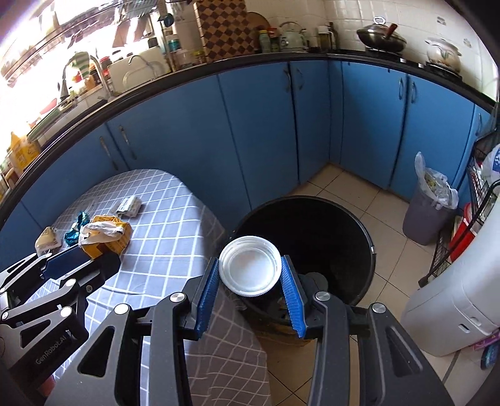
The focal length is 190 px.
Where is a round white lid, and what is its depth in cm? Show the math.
Pixel: (249, 271)
Edges: (250, 235), (250, 297)
Apparent size = 297 - 235 = 62 px
Actual size: about 4.1 cm
Distance from the camera = focal length * actual size / apparent size = 190 * 4.1 / 62 = 12.6 cm
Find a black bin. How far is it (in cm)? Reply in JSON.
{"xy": [312, 200], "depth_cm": 32.6}
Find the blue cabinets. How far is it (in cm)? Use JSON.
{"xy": [266, 131], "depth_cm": 76.7}
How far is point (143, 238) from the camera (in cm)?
23.4
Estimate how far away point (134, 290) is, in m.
0.178
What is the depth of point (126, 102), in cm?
38.6
